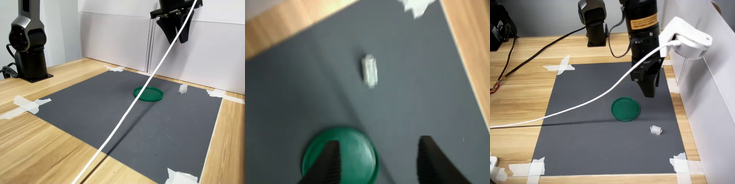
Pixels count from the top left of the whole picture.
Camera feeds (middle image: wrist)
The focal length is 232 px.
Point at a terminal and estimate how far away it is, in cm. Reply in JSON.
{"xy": [370, 71], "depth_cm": 25.2}
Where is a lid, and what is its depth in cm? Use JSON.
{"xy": [355, 153], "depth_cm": 26.9}
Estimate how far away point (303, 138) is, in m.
0.256
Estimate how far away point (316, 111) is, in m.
0.254
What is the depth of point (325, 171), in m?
0.088
